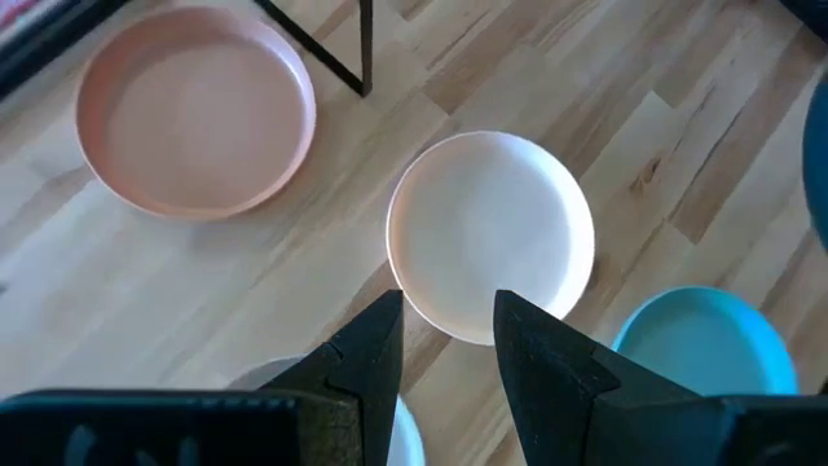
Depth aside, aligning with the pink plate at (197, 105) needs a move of 0.201 m left and 0.039 m up.
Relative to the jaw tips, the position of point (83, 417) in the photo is lower.
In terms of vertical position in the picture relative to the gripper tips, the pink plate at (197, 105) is further up.
